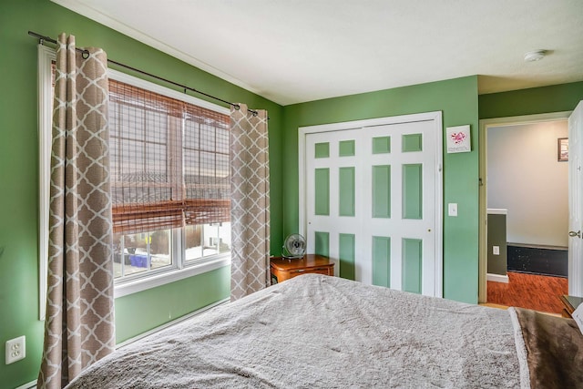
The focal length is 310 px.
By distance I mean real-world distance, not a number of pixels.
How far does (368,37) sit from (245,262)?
221 centimetres

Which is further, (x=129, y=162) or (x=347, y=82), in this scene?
(x=347, y=82)

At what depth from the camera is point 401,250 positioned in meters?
3.30

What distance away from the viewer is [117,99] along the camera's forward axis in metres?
2.11

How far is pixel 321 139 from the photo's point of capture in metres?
3.76

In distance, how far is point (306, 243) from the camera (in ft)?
12.6

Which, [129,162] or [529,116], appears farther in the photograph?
[529,116]

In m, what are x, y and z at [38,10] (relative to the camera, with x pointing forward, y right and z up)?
(1.74, -1.43, 1.04)

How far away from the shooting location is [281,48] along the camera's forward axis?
7.91 ft

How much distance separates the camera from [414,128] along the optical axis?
3215 millimetres

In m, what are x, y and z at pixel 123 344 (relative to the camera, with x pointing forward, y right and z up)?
(2.12, -1.17, -1.04)

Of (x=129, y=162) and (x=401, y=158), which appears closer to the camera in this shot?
(x=129, y=162)

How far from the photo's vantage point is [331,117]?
368cm

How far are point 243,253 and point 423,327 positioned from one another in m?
1.92

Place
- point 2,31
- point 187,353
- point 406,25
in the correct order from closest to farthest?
1. point 187,353
2. point 2,31
3. point 406,25

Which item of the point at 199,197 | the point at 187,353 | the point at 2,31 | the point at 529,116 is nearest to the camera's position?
the point at 187,353

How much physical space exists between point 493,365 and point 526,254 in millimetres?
4994

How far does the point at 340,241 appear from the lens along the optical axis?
3664 millimetres

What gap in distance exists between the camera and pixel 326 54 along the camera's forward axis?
2.50 m

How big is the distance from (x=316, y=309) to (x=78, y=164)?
63.4 inches

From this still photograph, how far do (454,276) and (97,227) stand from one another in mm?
3087

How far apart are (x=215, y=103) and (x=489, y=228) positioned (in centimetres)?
409

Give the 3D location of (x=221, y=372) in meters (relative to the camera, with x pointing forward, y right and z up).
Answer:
(1.02, -0.23, -0.59)
